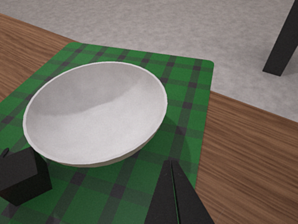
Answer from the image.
<question>Should the hand be moved left or right to match up with the cube @ [24, 176]?</question>
<answer>Left</answer>
<question>Relative to my fingertips, how far to the side is the bowl @ [95, 114]?</question>
<answer>Left 0.100 m</answer>
<question>Which direction along the image's vertical axis must the gripper shift to point at the cube @ [24, 176]?</question>
<answer>Down</answer>
